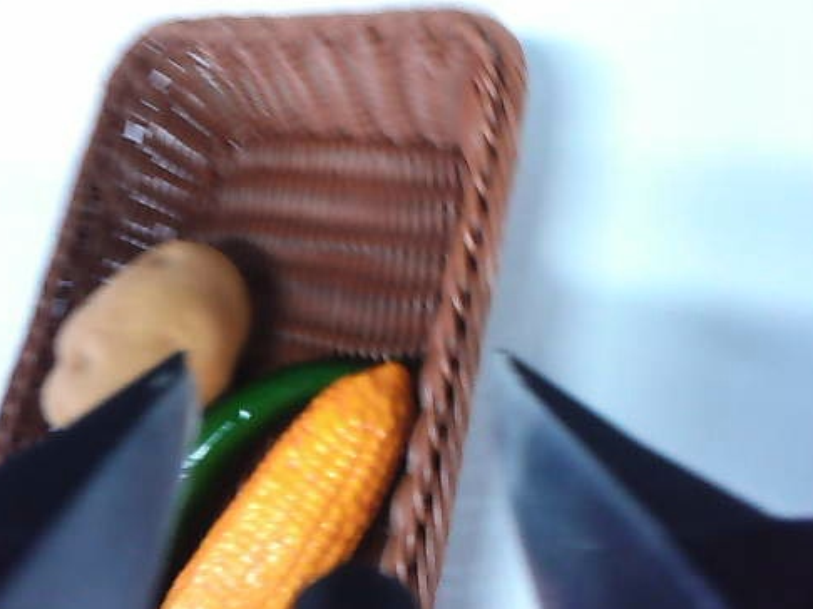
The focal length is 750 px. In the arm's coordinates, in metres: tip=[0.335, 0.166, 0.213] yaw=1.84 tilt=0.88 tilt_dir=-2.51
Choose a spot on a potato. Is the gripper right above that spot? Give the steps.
Potato: pixel (179, 298)
Where the gripper would land: (537, 504)
Gap right in the picture ≈ -0.118 m
Gap up in the picture ≈ 0.072 m
Picture right, in the arm's axes = (cos(yaw), sin(yaw)) = (cos(1.84), sin(1.84)) = (-0.266, 0.964)
Picture up, in the arm's axes = (-sin(yaw), cos(yaw)) = (-0.964, -0.266)
Move = gap right · picture right + gap up · picture up = -0.118 · (-0.266, 0.964) + 0.072 · (-0.964, -0.266) = (-0.038, -0.133) m
New position = tip + move = (0.335, 0.166) + (-0.038, -0.133) = (0.297, 0.033) m
Distance to move = √((-0.038)² + (-0.133)²) = 0.138 m
Lined up (within 0.02 m)? 0.138 ≥ 0.02, so no
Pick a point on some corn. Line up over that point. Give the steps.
Corn: pixel (250, 586)
Where the gripper would land: (537, 504)
Gap right in the picture ≈ 0.005 m, after correcting for the viewing angle (in raw pixels, the point is left of the landing spot)
Gap up in the picture ≈ -0.025 m
Picture right, in the arm's axes = (cos(yaw), sin(yaw)) = (cos(1.84), sin(1.84)) = (-0.266, 0.964)
Picture up, in the arm's axes = (-sin(yaw), cos(yaw)) = (-0.964, -0.266)
Move = gap right · picture right + gap up · picture up = 0.005 · (-0.266, 0.964) + (-0.025) · (-0.964, -0.266) = (0.023, 0.011) m
New position = tip + move = (0.335, 0.166) + (0.023, 0.011) = (0.358, 0.177) m
Distance to move = √(0.023² + 0.011²) = 0.025 m
Already lined up (within 0.02 m)? 0.025 ≥ 0.02, so no
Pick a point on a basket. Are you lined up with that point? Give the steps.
Basket: pixel (335, 148)
Where the gripper would land: (537, 504)
Gap right in the picture ≈ -0.074 m
Gap up in the picture ≈ 0.156 m
Picture right, in the arm's axes = (cos(yaw), sin(yaw)) = (cos(1.84), sin(1.84)) = (-0.266, 0.964)
Picture up, in the arm's axes = (-sin(yaw), cos(yaw)) = (-0.964, -0.266)
Move = gap right · picture right + gap up · picture up = -0.074 · (-0.266, 0.964) + 0.156 · (-0.964, -0.266) = (-0.131, -0.113) m
New position = tip + move = (0.335, 0.166) + (-0.131, -0.113) = (0.204, 0.053) m
Distance to move = √((-0.131)² + (-0.113)²) = 0.173 m
Lined up (within 0.02 m)? 0.173 ≥ 0.02, so no
